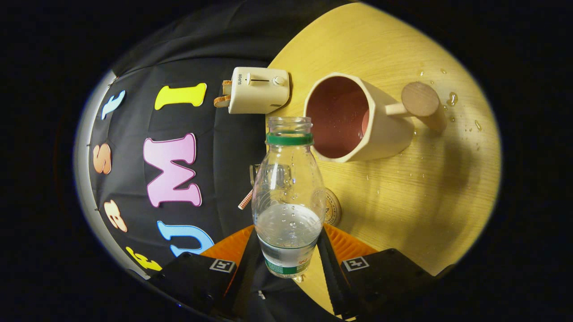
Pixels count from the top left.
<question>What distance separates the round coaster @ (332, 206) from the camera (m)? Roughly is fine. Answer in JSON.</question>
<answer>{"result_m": 0.25}</answer>
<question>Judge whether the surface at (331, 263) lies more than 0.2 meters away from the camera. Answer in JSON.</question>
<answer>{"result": false}</answer>
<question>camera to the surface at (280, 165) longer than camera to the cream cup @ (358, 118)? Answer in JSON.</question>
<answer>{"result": false}</answer>
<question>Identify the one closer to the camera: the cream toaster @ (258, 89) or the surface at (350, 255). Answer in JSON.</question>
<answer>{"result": "surface at (350, 255)"}</answer>
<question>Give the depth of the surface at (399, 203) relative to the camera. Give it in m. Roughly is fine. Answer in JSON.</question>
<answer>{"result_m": 0.14}</answer>
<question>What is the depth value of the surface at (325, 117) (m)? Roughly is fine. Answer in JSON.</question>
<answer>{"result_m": 0.12}</answer>
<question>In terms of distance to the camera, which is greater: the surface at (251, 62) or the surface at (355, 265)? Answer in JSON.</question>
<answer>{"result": "surface at (251, 62)"}</answer>
